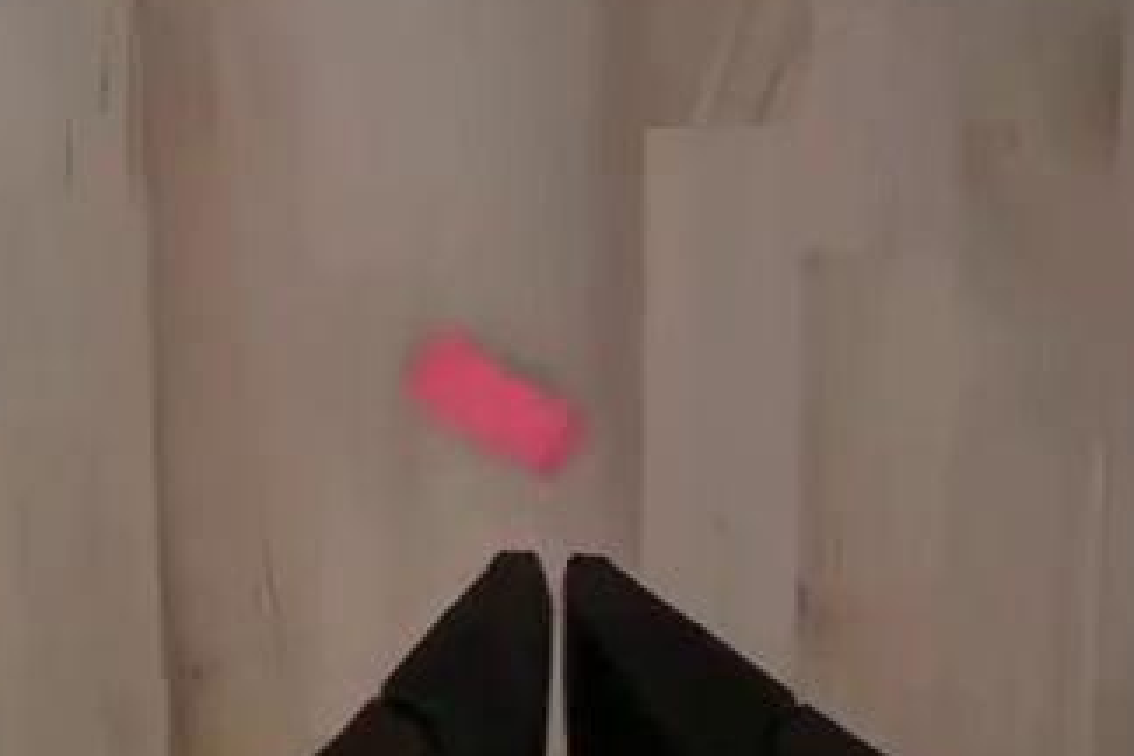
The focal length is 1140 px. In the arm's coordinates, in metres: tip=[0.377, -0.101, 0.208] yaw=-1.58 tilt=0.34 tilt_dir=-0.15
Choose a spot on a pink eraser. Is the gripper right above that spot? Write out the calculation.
Pink eraser: at (519, 418)
Spot straight below the gripper: (464, 477)
Offset right in the image ≈ 0.016 m
Offset up in the image ≈ 0.016 m
Image right, in the arm's axes = (cos(yaw), sin(yaw)) = (cos(-1.58), sin(-1.58)) = (-0.009, -1.000)
Image up, in the arm's axes = (-sin(yaw), cos(yaw)) = (1.000, -0.009)
Move = offset right × image right + offset up × image up = 0.016 × (-0.009, -1.000) + 0.016 × (1.000, -0.009) = (0.016, -0.016) m
Goal = tip + move = (0.377, -0.101) + (0.016, -0.016) = (0.393, -0.117) m
Distance to move = √(0.016² + (-0.016)²) = 0.023 m
Lined up (within 0.02 m)? 0.023 ≥ 0.02, so no
